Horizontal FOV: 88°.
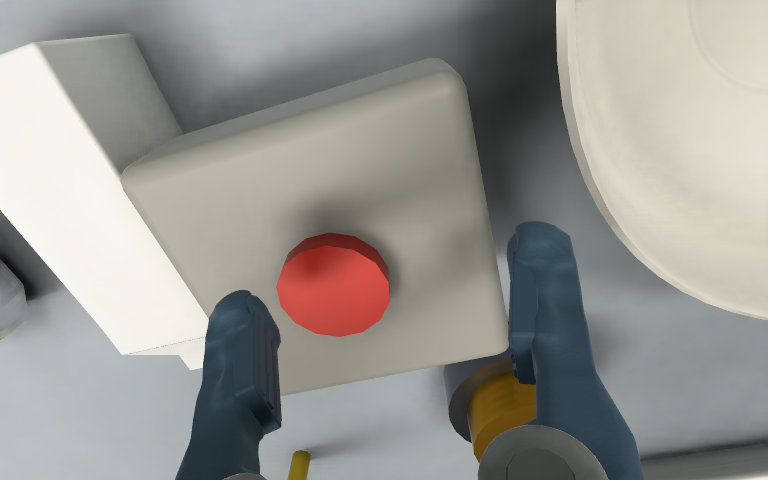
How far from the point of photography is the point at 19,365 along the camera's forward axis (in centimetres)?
29.7

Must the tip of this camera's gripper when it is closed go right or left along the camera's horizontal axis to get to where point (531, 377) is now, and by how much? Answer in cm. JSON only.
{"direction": "right", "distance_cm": 3.2}

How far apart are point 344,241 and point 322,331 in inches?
1.64

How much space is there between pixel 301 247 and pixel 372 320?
0.04 meters

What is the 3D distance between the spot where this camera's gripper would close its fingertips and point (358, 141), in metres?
0.05

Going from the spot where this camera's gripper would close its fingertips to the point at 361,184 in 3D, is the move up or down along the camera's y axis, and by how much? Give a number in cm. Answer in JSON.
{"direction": "up", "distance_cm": 3.4}

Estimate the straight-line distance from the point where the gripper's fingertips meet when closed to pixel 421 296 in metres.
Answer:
0.05

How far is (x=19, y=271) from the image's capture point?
0.25 metres

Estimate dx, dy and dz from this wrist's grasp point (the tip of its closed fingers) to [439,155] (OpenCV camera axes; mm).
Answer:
(18, -43, 13)

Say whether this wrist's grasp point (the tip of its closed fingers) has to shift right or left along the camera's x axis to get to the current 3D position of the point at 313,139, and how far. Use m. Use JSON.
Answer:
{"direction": "left", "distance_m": 0.024}

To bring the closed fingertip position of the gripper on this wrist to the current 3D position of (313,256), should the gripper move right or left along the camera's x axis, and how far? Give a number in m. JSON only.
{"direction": "left", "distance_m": 0.026}

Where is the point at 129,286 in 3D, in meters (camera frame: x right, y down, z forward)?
(-0.118, 0.022, 0.184)

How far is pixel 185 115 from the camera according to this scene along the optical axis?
0.20 meters

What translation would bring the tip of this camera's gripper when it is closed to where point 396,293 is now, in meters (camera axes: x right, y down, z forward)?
(0.005, 0.008, 0.043)

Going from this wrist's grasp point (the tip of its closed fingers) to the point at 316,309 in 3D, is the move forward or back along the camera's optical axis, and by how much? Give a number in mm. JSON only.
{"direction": "forward", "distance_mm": 35}

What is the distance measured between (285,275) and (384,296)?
0.04m

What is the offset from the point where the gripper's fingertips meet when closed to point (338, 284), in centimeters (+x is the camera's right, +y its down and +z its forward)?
(-1.8, 0.3, 2.9)

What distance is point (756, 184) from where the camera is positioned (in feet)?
0.63

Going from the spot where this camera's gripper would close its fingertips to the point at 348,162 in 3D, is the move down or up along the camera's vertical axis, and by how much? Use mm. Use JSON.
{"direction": "up", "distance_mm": 41}

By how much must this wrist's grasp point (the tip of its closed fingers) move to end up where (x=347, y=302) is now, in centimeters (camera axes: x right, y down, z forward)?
(-1.5, 1.1, 3.3)
